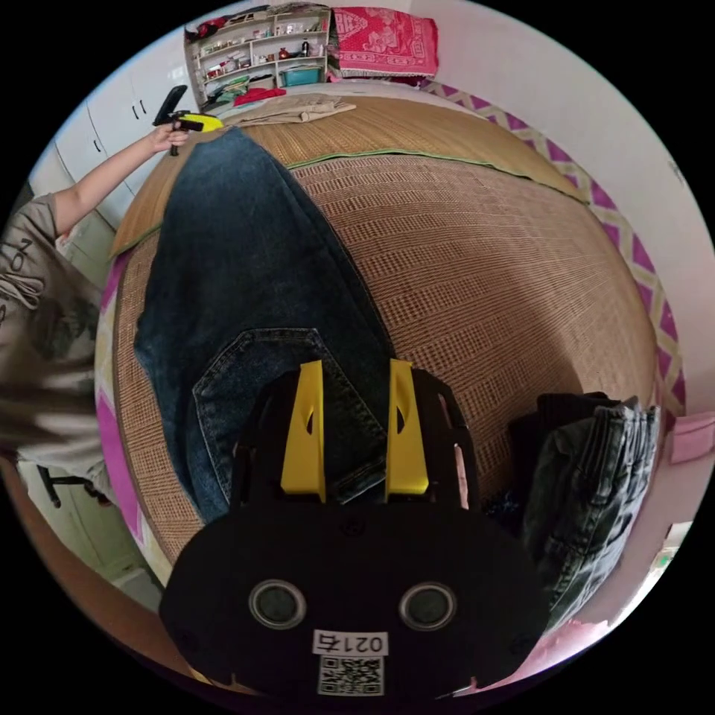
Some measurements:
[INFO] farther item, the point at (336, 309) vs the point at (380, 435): point at (336, 309)
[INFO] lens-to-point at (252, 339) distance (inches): 7.9
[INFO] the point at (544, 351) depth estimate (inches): 10.6
